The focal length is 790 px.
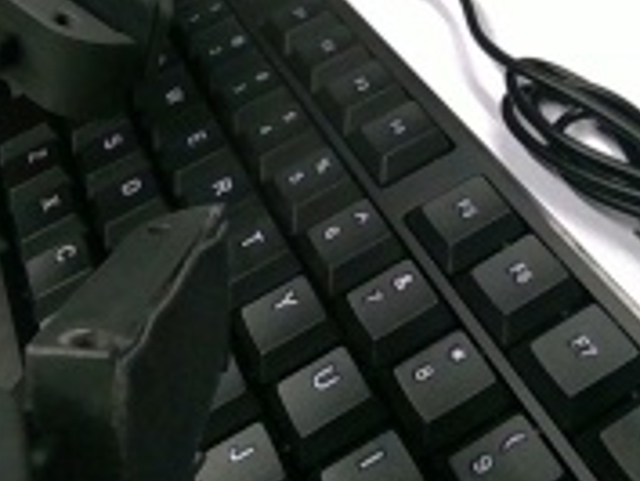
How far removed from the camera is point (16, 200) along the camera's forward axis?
7.78 inches

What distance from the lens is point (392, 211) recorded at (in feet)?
0.54

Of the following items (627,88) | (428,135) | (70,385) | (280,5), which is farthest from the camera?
(280,5)

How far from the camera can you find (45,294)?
0.18 meters

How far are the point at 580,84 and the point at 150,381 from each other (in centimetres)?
15.6

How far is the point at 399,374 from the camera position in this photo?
0.14 m

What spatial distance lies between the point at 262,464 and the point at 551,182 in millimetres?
93

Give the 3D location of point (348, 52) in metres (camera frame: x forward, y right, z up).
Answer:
(0.196, 0.008, 0.047)

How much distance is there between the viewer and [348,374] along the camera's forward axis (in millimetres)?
141

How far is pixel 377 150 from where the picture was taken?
0.17 metres

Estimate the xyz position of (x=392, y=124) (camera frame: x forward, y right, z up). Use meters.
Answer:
(0.175, 0.016, 0.026)

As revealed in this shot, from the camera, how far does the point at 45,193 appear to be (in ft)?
0.64

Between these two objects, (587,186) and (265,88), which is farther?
(265,88)

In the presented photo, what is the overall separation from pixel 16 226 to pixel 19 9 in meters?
0.06

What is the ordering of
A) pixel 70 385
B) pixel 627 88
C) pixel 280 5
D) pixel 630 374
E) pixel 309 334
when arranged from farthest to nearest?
pixel 280 5, pixel 627 88, pixel 309 334, pixel 630 374, pixel 70 385

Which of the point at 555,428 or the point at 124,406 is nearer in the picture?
the point at 124,406

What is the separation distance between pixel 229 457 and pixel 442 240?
0.06 meters

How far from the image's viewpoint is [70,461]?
2.70 inches

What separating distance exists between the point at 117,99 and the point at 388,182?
5.8 centimetres

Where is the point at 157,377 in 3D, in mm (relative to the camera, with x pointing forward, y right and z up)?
(74, -15, -12)

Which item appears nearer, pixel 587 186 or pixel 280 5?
pixel 587 186

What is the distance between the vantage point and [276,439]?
5.62 inches

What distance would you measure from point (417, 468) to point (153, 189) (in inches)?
3.68
